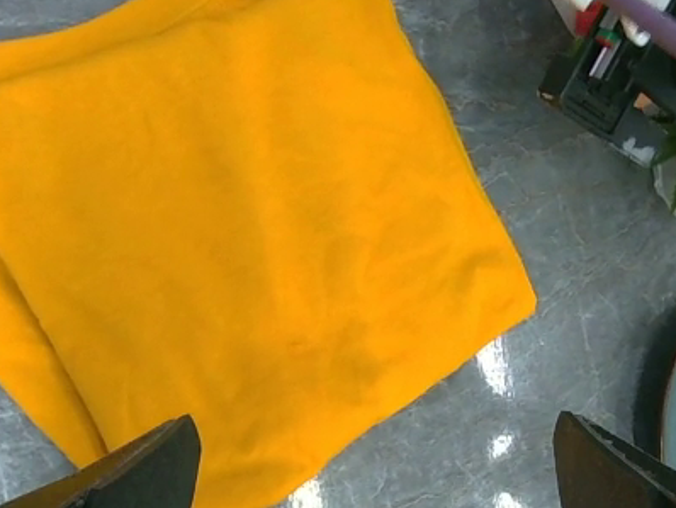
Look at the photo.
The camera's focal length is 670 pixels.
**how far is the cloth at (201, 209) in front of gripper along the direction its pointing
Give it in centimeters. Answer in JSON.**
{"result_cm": 16.3}

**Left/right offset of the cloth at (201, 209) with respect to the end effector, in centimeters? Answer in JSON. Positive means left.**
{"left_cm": 8.1}

